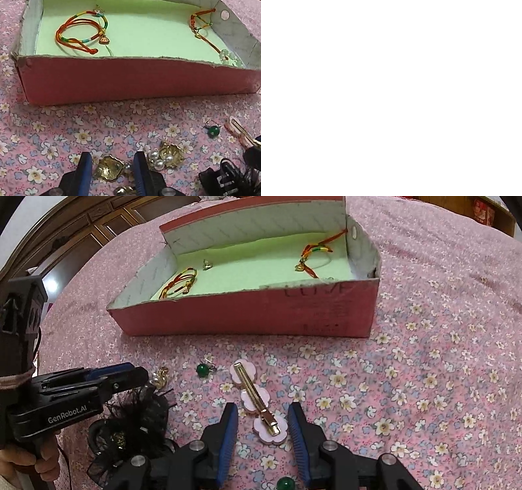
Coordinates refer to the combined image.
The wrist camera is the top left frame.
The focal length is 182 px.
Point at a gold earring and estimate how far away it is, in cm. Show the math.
Position in the image: (108, 170)
Endpoints: (108, 181), (118, 158)
Size in the image = sqrt((118 - 108)**2 + (181 - 158)**2) = 25 px
Physical size ~ 1.6 cm
Depth = focal length * physical size / size in the image = 182 * 1.6 / 25 = 11.6 cm
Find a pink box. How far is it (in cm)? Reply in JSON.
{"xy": [138, 79], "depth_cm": 11.6}
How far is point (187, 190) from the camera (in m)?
0.113
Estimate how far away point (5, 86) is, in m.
0.131
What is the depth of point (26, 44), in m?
0.116
